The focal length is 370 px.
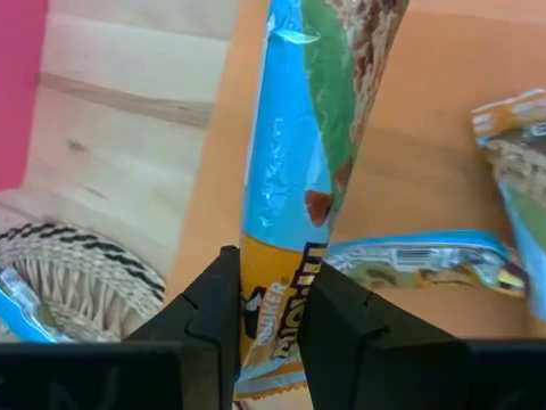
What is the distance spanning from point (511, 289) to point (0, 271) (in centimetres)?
33.5

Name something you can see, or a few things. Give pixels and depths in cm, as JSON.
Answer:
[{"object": "similar wrapped bars", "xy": [535, 171], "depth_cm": 15.2}, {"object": "long blue-and-green wrapped granola bar", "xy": [313, 149], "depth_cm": 7.2}]

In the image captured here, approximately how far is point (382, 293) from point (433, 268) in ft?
0.109

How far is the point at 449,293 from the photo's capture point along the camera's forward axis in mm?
178

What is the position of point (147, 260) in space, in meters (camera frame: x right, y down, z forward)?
(-0.086, 0.038, 0.245)

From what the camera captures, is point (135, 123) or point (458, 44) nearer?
point (458, 44)

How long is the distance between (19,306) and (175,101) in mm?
191

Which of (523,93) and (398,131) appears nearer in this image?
(523,93)

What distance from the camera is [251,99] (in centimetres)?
21.3

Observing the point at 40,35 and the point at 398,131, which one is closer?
the point at 398,131

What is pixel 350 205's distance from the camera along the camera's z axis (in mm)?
195

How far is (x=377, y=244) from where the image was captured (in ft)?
0.565

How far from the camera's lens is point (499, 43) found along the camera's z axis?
0.554ft

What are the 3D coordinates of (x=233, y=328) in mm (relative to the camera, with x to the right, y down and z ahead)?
(-8, 24, 73)

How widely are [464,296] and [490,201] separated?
44mm

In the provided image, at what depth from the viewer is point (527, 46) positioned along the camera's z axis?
165mm

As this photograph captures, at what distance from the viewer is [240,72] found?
214 mm

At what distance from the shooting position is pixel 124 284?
24.9cm
